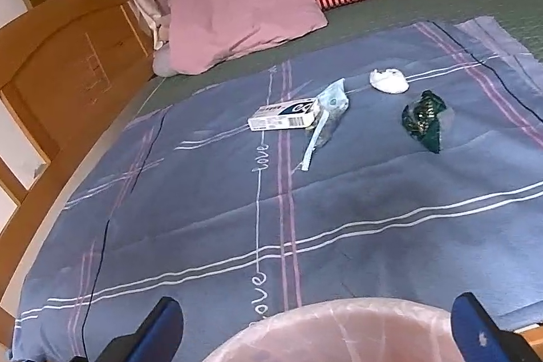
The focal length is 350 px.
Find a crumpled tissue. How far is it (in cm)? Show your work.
Location: (387, 81)
Edges: (369, 81), (408, 81)
Size in pixels = 408 − 369 = 39 px
True size ≈ 6.1 cm
Depth = focal length × true size ÷ size in pixels = 350 × 6.1 ÷ 39 = 54.7 cm
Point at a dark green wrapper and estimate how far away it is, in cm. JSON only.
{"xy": [422, 119], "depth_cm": 41.2}
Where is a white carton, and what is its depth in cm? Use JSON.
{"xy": [283, 116], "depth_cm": 54.2}
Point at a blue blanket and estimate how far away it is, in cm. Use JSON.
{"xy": [381, 198], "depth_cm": 39.4}
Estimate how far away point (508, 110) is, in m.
0.429
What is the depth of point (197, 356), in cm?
32.6
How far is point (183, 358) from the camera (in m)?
0.328
